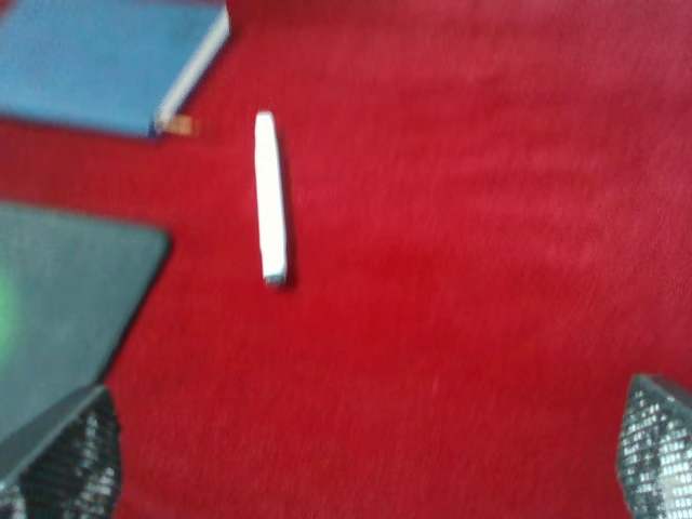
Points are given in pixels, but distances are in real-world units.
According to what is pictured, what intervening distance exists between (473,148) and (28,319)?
1.064 ft

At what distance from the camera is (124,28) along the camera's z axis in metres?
0.58

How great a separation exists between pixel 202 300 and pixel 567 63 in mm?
339

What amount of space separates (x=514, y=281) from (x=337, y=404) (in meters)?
0.13

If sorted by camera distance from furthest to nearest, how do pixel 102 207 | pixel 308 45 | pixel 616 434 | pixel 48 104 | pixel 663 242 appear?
pixel 308 45
pixel 48 104
pixel 102 207
pixel 663 242
pixel 616 434

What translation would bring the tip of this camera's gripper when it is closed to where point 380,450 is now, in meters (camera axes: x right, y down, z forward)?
(0.015, 0.073, 0.239)

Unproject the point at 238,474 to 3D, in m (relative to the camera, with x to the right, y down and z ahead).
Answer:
(-0.060, 0.116, 0.360)

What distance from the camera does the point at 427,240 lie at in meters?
0.44

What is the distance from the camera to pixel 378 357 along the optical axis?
390 millimetres

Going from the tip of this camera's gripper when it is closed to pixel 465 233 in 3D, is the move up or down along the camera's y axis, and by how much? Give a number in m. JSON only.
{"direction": "up", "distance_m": 0.048}

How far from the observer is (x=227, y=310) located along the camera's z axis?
0.42 m

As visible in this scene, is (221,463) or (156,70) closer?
(221,463)

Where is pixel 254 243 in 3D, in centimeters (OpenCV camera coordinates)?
(-6.4, -1.1, 45.0)

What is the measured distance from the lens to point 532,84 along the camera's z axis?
516 millimetres

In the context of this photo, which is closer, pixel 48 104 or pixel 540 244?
pixel 540 244

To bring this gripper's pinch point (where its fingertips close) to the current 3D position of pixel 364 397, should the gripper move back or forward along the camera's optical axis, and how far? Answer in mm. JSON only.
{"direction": "forward", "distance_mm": 257}

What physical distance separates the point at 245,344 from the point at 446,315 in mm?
124

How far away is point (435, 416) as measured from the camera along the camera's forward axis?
366 millimetres

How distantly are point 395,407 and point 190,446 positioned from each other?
117 millimetres

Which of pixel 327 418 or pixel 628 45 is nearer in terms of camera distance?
pixel 327 418

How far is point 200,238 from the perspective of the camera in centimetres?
45.7

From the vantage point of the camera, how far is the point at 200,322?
1.369 ft

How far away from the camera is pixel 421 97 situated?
519 mm

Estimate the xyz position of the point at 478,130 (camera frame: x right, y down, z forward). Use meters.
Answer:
(0.097, -0.097, 0.492)

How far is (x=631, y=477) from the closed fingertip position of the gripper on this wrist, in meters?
0.05

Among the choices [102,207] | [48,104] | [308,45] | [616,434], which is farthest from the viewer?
[308,45]

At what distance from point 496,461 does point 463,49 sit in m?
0.35
